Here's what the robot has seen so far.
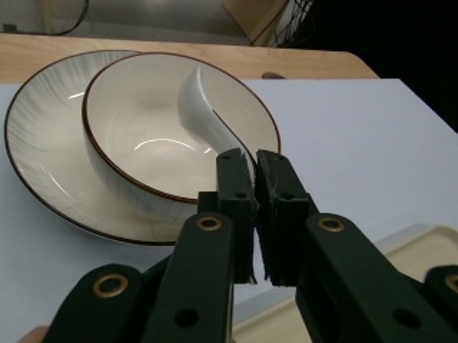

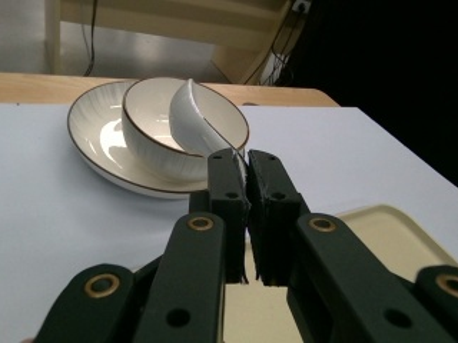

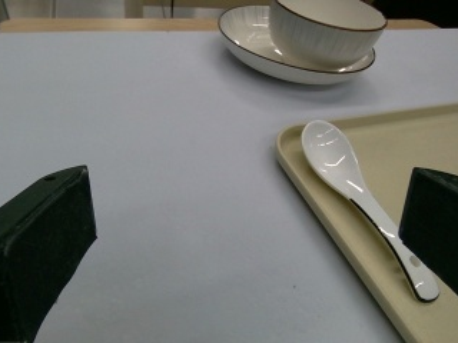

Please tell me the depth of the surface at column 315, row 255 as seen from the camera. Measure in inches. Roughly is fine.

7 inches.

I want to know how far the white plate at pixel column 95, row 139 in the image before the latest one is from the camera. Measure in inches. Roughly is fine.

12 inches.

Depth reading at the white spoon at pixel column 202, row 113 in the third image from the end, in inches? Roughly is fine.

6 inches.

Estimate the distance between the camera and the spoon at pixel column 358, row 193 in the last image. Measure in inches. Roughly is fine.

8 inches.

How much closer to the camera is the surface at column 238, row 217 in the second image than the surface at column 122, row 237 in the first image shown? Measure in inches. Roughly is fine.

3 inches.

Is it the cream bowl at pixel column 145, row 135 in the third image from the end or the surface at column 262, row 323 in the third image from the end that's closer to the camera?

The surface at column 262, row 323 in the third image from the end.

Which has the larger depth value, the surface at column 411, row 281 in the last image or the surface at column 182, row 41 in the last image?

The surface at column 182, row 41 in the last image.

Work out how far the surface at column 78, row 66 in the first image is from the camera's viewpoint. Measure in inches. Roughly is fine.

9 inches.

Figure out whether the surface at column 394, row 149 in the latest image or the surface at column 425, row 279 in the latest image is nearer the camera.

The surface at column 425, row 279 in the latest image.

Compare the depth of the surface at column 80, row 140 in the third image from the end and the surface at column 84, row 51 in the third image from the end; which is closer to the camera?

The surface at column 80, row 140 in the third image from the end.

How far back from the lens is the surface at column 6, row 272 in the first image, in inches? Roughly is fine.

6 inches.

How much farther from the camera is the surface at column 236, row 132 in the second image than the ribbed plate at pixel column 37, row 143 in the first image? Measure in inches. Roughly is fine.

4 inches.

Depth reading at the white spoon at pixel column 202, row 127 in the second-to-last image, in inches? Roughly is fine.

6 inches.

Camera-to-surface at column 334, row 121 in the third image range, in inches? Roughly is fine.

11 inches.

